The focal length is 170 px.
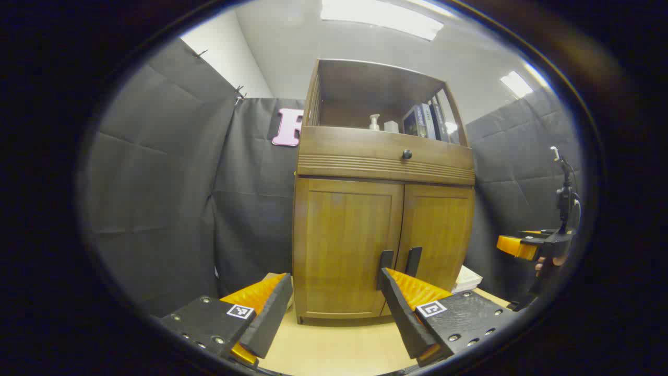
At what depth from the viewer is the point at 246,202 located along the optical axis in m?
0.913

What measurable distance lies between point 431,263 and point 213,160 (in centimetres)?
119.5

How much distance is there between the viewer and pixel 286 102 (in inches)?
44.01

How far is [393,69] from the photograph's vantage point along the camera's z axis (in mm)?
541

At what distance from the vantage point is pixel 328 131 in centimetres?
45.6

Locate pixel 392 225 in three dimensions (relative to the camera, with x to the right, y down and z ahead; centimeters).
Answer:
(16.4, 11.2, 43.3)

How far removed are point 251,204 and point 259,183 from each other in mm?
156

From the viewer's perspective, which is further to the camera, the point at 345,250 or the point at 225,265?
the point at 225,265

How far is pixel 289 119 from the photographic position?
1.066m

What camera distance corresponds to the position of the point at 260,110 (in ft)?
3.447

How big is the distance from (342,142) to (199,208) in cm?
80.2

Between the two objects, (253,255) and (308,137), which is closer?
(308,137)

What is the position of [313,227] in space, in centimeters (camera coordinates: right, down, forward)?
(-5.2, 11.3, 43.1)

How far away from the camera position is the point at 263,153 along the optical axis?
3.247ft

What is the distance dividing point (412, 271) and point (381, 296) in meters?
0.142

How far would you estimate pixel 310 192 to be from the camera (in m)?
0.435

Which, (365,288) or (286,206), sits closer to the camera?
(365,288)

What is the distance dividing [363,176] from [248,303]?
409 millimetres

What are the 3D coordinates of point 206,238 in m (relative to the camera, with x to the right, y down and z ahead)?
(-0.694, 0.302, 0.687)

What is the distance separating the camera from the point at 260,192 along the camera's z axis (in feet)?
3.113

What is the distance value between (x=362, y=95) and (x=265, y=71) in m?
1.694
